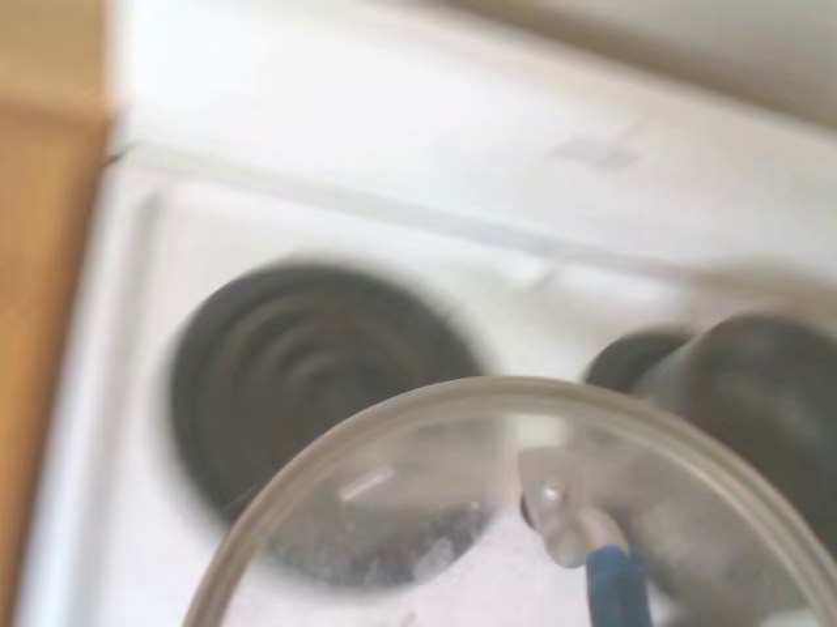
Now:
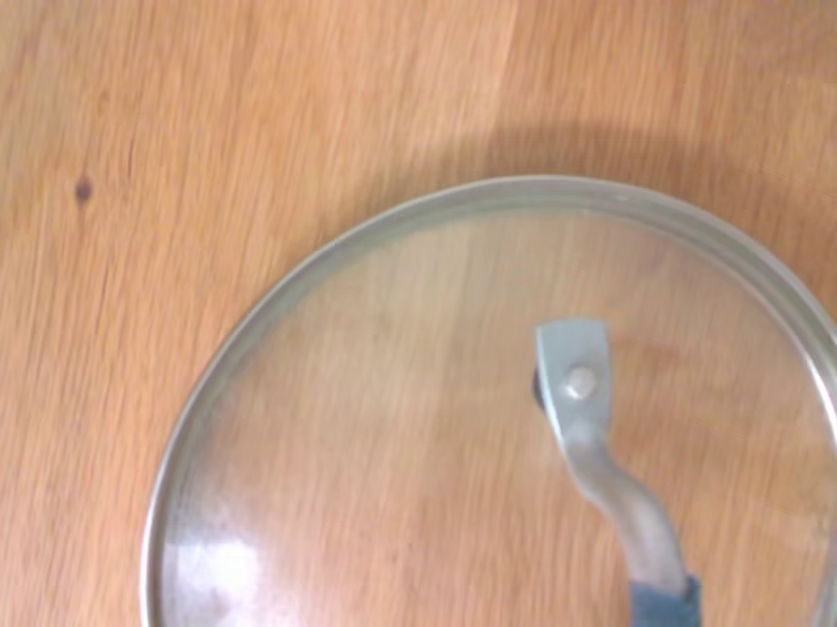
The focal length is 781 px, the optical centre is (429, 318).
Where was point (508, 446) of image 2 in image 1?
out of view
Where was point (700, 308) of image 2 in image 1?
out of view
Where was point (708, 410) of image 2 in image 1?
out of view
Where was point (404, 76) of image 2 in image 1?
out of view
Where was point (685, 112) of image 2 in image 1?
out of view
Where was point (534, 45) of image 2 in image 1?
out of view
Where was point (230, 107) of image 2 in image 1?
out of view
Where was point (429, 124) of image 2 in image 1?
out of view
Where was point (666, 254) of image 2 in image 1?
out of view
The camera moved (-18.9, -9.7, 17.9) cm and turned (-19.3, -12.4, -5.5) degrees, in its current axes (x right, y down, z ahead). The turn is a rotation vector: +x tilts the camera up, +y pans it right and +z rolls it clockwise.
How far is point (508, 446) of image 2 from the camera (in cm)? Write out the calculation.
Match in image 1: out of view, so can't triangulate
Depth by eye ≈ 17.1 cm
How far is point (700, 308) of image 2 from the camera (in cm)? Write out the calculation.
Match in image 1: out of view, so can't triangulate
Depth by eye ≈ 17.6 cm
